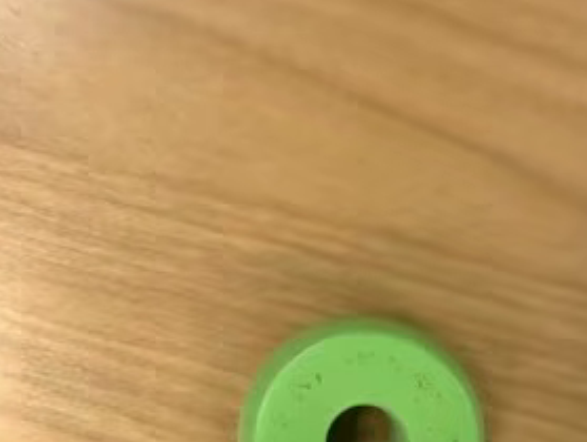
Could you estimate how far the spot at column 585, row 396 is from the camera? (in inches)

7.7

Tell me the distance from the viewpoint to the spot at column 257, row 407. (in inches)

6.8

What is the distance between the spot at column 91, row 198 and the spot at column 407, row 398, measured point to point? (in inches)

3.4

How far is the spot at column 186, row 306 to the spot at column 257, row 407? (in inches)

1.3

